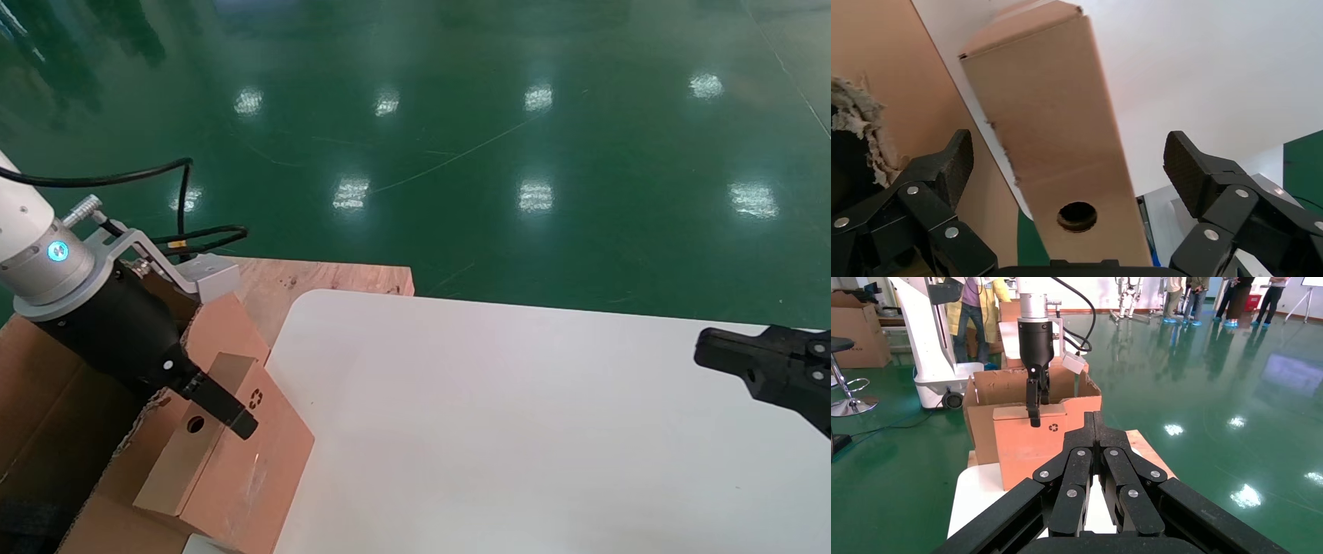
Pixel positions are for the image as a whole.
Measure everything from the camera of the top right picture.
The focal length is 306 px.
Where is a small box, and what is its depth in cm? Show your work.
Location: (1054, 128)
Opposite edges: (1006, 153), (1117, 124)
Size in the image = sqrt((1117 - 1006)^2 + (153 - 124)^2) = 115 px
True size ≈ 4.8 cm
Depth = focal length * true size / size in the image = 306 * 4.8 / 115 = 12.8 cm
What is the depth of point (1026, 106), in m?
0.120
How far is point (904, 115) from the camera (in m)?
0.210
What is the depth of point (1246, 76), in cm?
37.9
